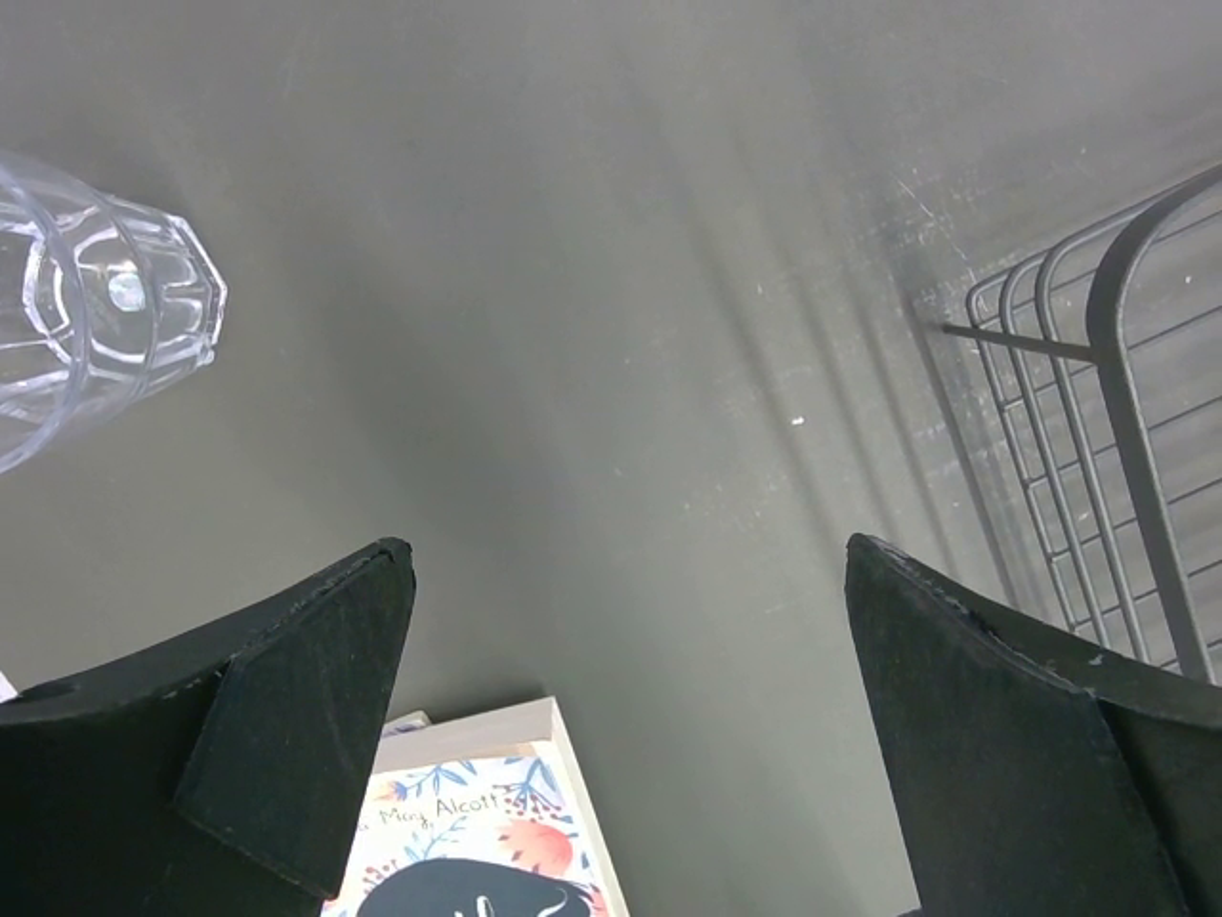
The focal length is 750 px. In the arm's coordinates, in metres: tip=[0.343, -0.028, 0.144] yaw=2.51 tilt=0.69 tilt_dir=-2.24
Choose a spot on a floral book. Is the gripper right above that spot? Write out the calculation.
Floral book: at (478, 826)
Where the gripper would land: (621, 449)
Offset right in the picture: about -0.053 m
Offset up in the picture: about -0.132 m
Picture right, in the arm's axes = (cos(yaw), sin(yaw)) = (cos(2.51), sin(2.51)) = (-0.807, 0.590)
Picture up, in the arm's axes = (-sin(yaw), cos(yaw)) = (-0.590, -0.807)
Move = offset right * picture right + offset up * picture up = -0.053 * (-0.807, 0.590) + (-0.132) * (-0.590, -0.807) = (0.121, 0.075) m
New position = tip + move = (0.343, -0.028) + (0.121, 0.075) = (0.464, 0.047) m
Distance to move = sqrt(0.121^2 + 0.075^2) = 0.142 m
Lined up (within 0.02 m)? 0.142 >= 0.02, so no
